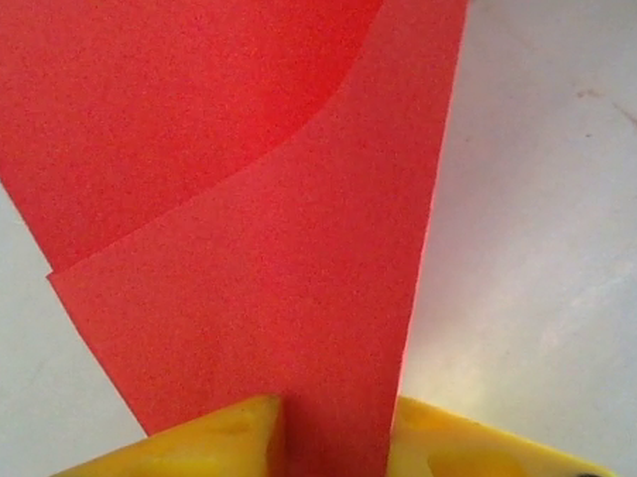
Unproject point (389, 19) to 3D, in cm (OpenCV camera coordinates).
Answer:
(1.1, -3.6, 8.9)

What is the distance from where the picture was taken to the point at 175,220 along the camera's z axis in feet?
0.307

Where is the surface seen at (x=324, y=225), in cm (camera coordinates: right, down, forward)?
(0.1, -0.2, 9.1)

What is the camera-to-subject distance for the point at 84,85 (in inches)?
3.65

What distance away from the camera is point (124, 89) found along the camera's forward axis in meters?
0.092

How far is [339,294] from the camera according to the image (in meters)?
0.092

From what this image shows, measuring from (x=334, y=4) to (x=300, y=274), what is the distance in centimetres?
4.4

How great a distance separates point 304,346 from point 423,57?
0.051 meters

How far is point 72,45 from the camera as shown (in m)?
0.092

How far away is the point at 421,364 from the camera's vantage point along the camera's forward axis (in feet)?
0.322

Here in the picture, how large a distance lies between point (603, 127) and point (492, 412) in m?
0.053

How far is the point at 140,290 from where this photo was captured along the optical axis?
95 millimetres

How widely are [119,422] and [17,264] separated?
34 mm

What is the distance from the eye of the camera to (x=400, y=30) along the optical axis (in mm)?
89

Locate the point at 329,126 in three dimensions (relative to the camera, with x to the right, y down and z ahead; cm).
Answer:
(0.2, -1.8, 9.0)

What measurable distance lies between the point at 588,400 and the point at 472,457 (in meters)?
0.038

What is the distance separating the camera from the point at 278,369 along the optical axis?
9.3 centimetres

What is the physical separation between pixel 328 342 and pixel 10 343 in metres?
0.058
